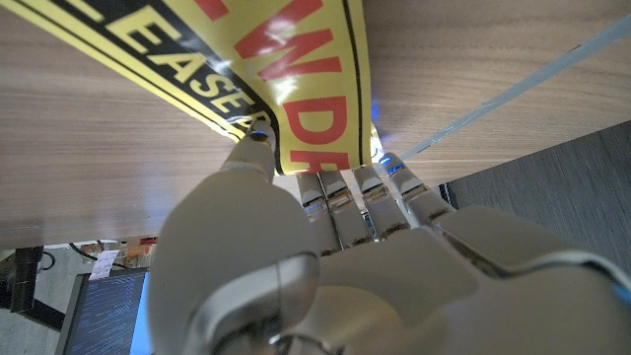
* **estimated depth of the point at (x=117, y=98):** 11 cm
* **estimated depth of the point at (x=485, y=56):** 11 cm
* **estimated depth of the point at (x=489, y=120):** 19 cm
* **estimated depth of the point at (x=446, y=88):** 14 cm
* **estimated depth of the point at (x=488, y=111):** 17 cm
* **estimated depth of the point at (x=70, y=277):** 130 cm
